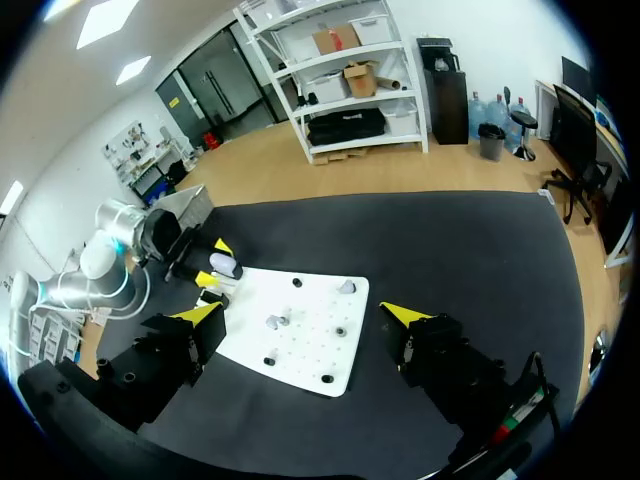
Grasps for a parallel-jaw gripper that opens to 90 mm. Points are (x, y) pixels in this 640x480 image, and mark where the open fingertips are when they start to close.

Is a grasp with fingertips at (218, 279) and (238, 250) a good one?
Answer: Yes

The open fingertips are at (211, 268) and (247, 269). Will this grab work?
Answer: Yes

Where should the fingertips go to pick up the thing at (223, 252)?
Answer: [[212, 268], [238, 241]]

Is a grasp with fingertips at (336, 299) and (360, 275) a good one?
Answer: No

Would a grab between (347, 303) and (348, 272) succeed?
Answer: Yes

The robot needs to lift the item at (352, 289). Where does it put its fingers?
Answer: [[348, 276], [348, 299]]

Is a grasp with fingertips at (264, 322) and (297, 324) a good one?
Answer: Yes

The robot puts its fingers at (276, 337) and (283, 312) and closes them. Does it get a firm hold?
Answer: Yes

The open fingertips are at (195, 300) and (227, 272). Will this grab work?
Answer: No

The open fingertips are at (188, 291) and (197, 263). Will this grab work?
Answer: Yes

